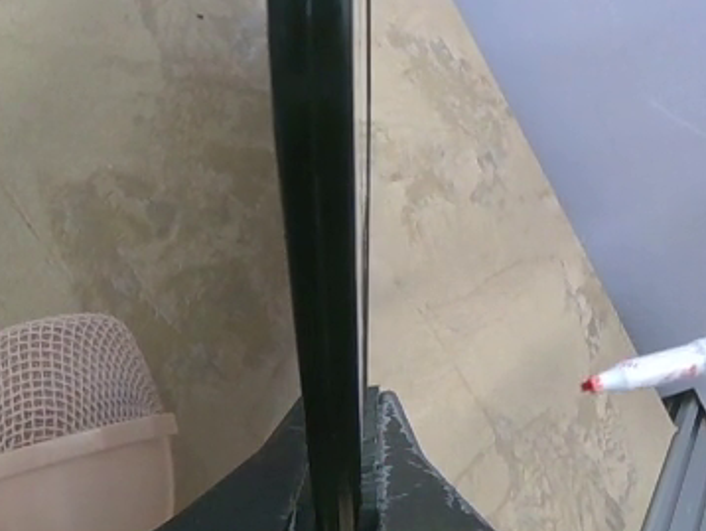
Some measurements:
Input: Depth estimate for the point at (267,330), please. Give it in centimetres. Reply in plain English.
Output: The depth of the point at (267,330) is 28.9 cm.
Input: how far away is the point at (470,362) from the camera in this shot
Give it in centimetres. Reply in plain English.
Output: From the viewpoint of this photo, the point at (470,362) is 38.4 cm away.
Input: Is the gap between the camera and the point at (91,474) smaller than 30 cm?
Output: Yep
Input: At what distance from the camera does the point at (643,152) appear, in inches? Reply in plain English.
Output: From where the picture was taken, the point at (643,152) is about 21.9 in away.
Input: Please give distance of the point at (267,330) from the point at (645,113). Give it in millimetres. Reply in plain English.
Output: The point at (267,330) and the point at (645,113) are 380 mm apart.
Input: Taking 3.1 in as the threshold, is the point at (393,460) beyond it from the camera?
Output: Yep
